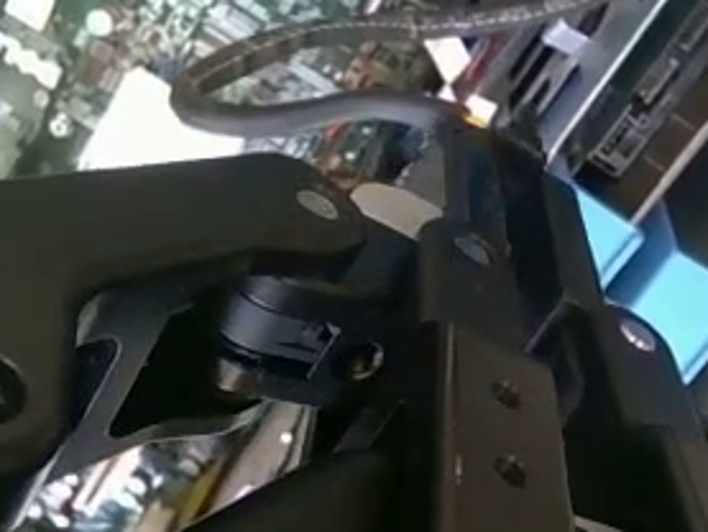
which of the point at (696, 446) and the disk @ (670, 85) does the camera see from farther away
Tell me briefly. Looks like the disk @ (670, 85).
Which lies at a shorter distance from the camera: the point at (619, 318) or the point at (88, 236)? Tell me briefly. Going with the point at (88, 236).
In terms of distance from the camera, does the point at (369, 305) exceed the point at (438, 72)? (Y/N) N.
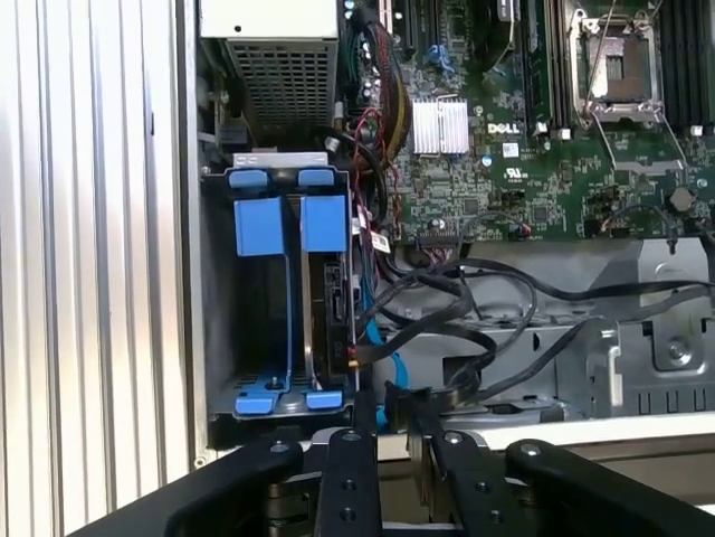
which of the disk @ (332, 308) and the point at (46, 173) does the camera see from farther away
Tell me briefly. Looks like the point at (46, 173).
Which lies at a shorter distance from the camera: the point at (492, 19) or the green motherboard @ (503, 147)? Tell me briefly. Going with the point at (492, 19).
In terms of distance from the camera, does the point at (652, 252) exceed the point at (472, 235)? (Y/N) N.
